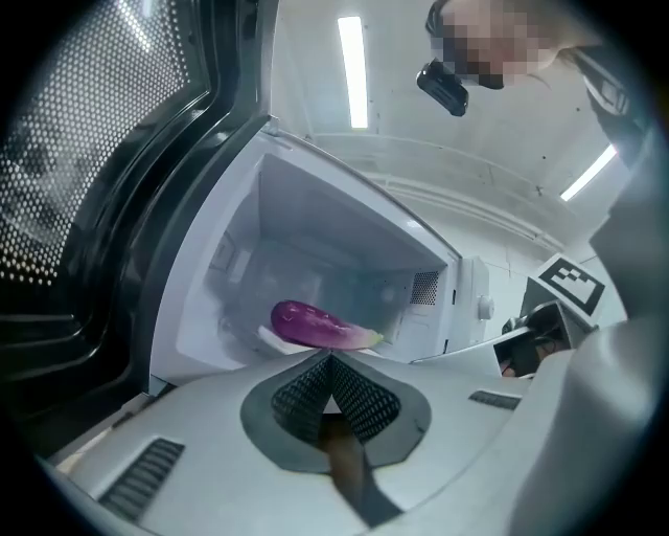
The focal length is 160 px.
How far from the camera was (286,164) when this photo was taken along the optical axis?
0.410ft

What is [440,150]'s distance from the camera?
1.611m

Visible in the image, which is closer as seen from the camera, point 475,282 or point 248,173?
point 248,173

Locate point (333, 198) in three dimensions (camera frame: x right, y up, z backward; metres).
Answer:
(-0.001, 0.072, -0.154)

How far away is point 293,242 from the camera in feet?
1.130

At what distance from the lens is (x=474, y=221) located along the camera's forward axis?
7.229ft

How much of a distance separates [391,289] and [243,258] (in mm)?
304

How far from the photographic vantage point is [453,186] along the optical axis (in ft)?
6.608

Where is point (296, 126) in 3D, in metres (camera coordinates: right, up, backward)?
(-0.632, 2.355, -2.053)

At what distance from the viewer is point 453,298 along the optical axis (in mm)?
209

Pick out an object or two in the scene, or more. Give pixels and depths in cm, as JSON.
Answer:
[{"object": "purple eggplant", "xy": [317, 324], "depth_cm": 15.8}]

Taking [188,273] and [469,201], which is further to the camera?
[469,201]

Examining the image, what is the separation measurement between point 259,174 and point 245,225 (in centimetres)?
10.7

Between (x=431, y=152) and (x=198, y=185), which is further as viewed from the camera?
(x=431, y=152)

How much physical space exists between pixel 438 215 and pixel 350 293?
9.063 feet

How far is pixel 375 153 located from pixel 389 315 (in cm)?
260.1

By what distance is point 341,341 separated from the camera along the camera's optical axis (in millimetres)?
164

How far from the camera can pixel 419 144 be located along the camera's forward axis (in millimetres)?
1678
